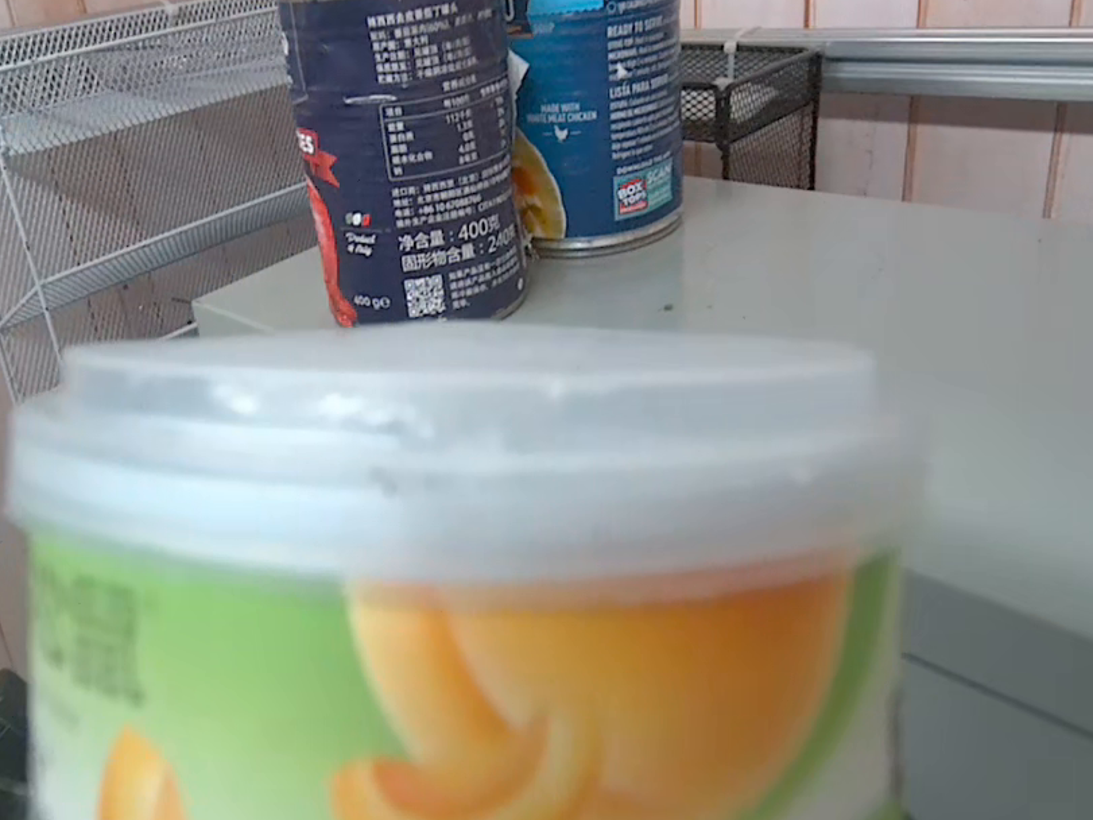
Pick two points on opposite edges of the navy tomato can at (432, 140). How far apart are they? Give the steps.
True span ≈ 6.7 cm
Endpoints: (301, 155), (514, 131)
Span in pixels = √((514 - 301)² + (155 - 131)²) = 214 px
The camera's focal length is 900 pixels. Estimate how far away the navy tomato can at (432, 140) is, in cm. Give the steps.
Depth = focal length × true span / span in pixels = 900 × 6.7 / 214 = 28.2 cm
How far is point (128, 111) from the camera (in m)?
0.601
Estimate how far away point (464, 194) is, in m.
0.278
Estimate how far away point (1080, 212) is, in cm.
48.6
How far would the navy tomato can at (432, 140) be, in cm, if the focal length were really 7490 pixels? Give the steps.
Depth = focal length × true span / span in pixels = 7490 × 6.7 / 214 = 234.5 cm
